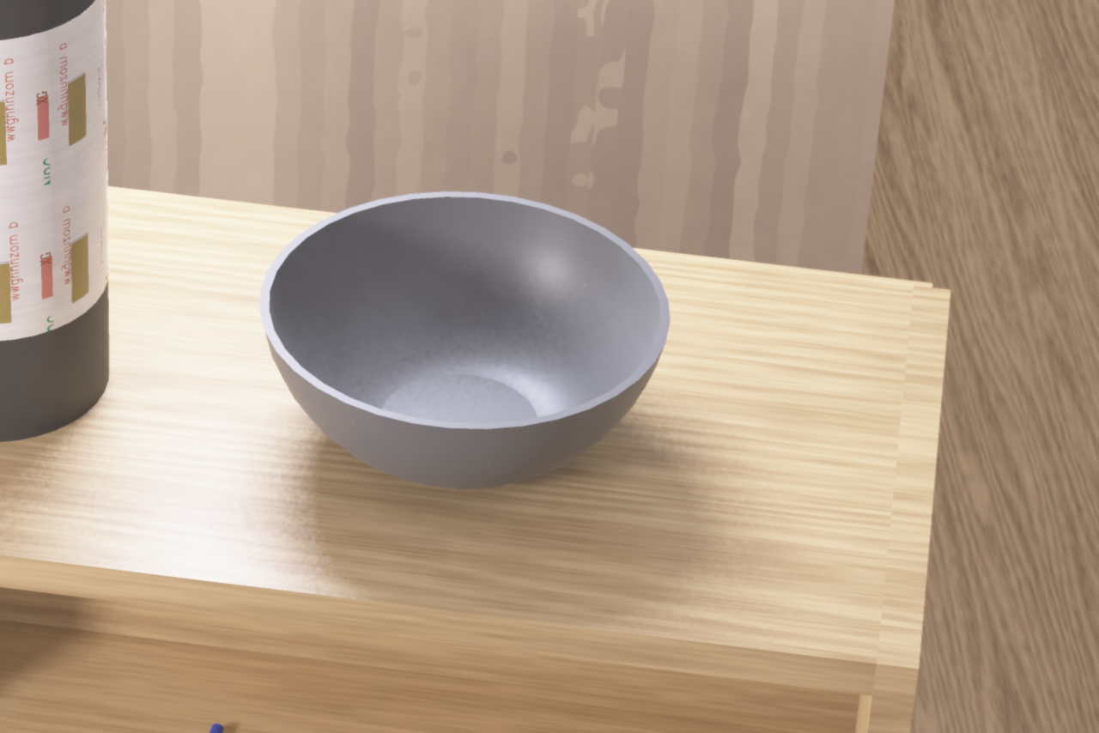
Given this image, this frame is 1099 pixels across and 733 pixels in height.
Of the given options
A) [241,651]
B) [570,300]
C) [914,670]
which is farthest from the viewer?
[241,651]

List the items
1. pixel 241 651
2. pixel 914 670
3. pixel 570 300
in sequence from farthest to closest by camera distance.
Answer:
pixel 241 651 → pixel 570 300 → pixel 914 670

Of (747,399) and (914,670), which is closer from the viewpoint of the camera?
(914,670)

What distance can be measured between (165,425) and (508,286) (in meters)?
0.124

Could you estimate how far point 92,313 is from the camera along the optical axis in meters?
1.284

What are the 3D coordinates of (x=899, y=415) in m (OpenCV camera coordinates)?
(0.115, 0.016, 1.325)

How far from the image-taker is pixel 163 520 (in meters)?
1.260

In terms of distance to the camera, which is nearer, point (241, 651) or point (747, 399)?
point (747, 399)

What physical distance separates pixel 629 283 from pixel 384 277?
0.274ft

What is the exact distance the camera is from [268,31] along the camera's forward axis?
6.308 feet

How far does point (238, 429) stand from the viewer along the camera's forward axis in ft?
4.265

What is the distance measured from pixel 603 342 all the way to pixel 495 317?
1.64 inches

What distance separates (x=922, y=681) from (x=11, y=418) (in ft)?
6.870

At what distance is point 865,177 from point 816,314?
0.638 metres

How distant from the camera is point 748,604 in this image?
4.073 feet

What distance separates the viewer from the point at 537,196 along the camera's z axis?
6.532ft

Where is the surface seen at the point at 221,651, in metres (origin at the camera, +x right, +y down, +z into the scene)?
(-0.124, 0.108, 1.519)

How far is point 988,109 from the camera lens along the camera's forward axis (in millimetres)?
4032

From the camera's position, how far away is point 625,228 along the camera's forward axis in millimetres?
2007

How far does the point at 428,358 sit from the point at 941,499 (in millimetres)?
2217

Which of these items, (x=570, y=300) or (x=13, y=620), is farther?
(x=13, y=620)

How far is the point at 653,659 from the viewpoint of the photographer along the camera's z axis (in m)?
1.232

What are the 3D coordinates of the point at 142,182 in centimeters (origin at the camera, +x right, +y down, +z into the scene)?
(-19.9, -9.0, 196.8)
